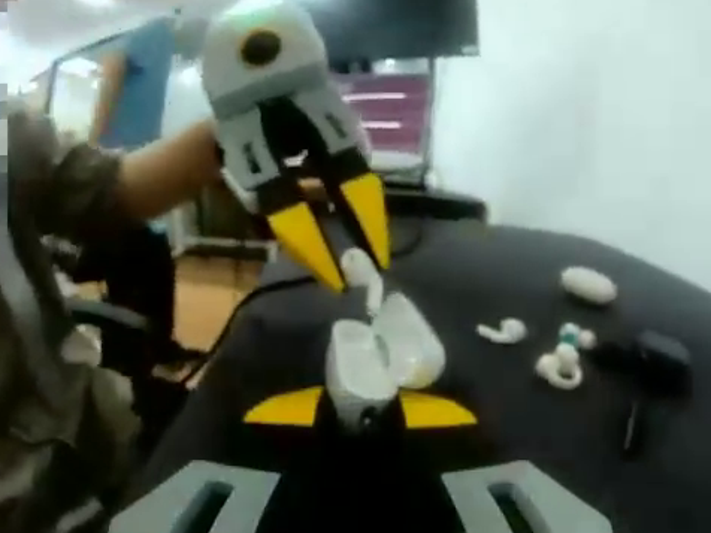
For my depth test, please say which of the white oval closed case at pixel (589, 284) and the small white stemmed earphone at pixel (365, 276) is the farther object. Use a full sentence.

Of the white oval closed case at pixel (589, 284) and the small white stemmed earphone at pixel (365, 276), the more remote from the camera is the white oval closed case.

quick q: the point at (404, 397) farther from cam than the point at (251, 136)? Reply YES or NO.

NO

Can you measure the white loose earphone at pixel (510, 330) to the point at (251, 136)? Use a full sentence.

The white loose earphone at pixel (510, 330) and the point at (251, 136) sit about 20.1 cm from each other.

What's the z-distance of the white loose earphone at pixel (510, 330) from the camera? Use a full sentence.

The white loose earphone at pixel (510, 330) appears at a camera distance of 18.7 cm.

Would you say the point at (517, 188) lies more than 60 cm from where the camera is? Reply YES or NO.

YES

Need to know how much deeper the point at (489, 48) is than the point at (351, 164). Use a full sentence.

From the camera, the point at (489, 48) is more distant than the point at (351, 164) by 94.9 cm.

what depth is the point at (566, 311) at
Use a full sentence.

From the look of it, the point at (566, 311) is 23.3 cm from the camera.

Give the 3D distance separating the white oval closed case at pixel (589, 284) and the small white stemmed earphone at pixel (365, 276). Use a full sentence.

The white oval closed case at pixel (589, 284) and the small white stemmed earphone at pixel (365, 276) sit about 24.3 cm from each other.

